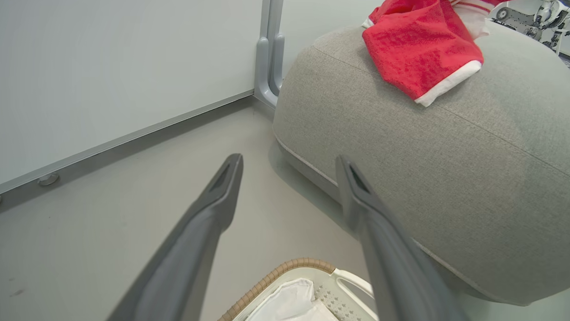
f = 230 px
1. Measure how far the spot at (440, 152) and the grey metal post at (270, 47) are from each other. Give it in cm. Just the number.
54.9
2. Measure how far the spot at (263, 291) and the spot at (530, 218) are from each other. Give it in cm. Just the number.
34.7
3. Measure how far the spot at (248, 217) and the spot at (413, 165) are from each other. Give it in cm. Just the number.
33.5
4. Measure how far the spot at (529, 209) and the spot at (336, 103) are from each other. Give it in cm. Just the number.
28.6
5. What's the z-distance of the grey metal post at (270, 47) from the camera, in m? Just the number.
0.673
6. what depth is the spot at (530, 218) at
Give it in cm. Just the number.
27.9
